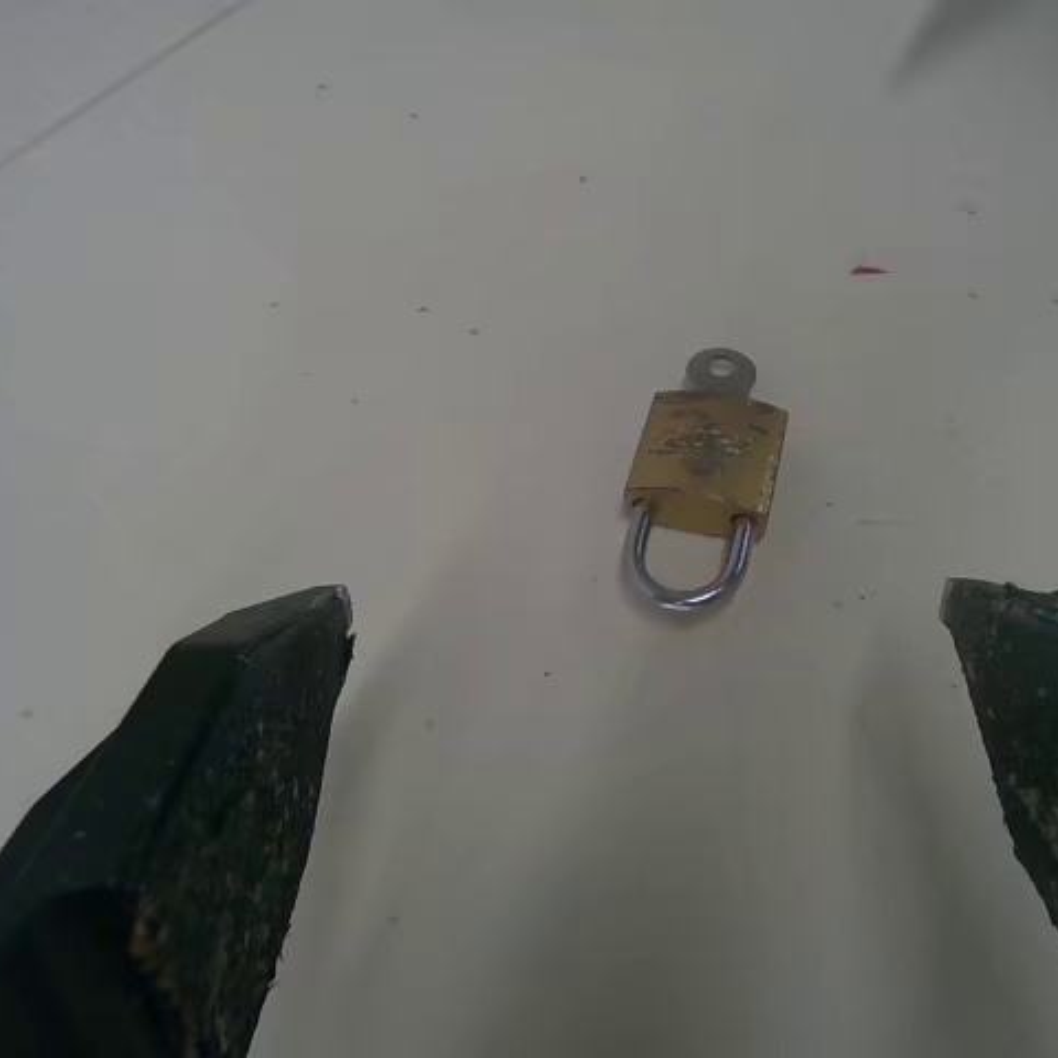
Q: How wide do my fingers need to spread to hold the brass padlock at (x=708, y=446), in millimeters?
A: roughly 23 mm
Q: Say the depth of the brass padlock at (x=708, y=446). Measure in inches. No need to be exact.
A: roughly 6 in
